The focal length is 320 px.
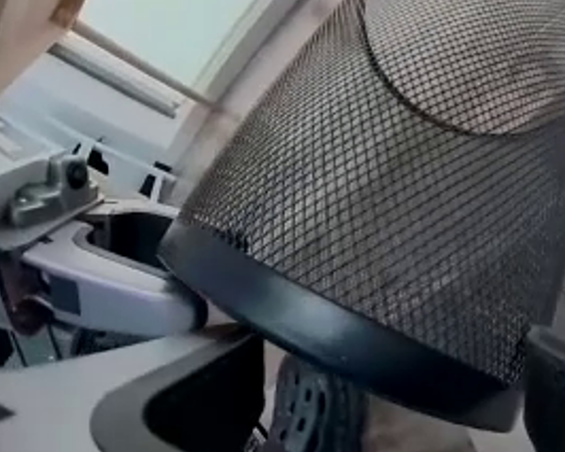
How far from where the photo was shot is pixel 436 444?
26.9cm

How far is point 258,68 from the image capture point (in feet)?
3.683

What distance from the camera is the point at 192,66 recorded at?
1596mm

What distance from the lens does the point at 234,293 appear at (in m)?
0.108

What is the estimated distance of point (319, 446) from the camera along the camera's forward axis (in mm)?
316

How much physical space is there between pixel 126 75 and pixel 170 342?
1.873 m

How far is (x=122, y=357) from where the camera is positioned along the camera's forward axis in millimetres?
89

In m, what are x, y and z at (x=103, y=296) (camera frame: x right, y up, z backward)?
(-0.083, -0.033, -0.150)

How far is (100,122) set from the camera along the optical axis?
142.2 cm

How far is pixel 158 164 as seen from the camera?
166.1cm

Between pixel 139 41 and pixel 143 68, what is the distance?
42.1 cm

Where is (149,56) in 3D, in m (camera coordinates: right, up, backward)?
(-0.712, 0.817, -1.528)

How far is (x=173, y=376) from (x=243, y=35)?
1.397 metres

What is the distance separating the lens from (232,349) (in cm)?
10.6

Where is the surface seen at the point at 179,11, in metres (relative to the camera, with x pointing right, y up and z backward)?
(-0.543, 0.970, -1.364)
